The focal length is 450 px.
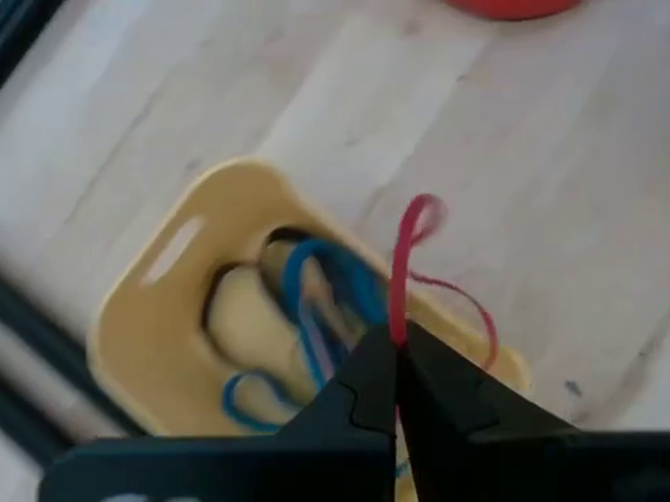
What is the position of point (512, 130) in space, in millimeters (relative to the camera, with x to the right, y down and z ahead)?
(118, -80, 297)

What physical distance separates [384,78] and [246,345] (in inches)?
8.06

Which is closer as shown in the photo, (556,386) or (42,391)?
(556,386)

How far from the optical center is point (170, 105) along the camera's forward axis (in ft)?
1.095

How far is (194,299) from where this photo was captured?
294 millimetres

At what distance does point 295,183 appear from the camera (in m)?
0.313

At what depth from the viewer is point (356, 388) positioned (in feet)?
0.231

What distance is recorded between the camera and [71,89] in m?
0.347

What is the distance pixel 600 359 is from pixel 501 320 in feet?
0.207

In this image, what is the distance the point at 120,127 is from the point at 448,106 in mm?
237

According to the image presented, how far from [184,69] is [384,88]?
5.84 inches

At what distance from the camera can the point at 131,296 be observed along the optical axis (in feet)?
0.822

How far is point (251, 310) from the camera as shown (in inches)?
11.87

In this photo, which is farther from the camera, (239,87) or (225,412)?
(239,87)

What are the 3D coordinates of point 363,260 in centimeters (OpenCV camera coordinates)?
(1.7, 0.5, 26.0)

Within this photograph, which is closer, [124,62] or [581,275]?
[581,275]

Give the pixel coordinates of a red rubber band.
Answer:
[418,237]

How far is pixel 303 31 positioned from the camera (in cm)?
32.7
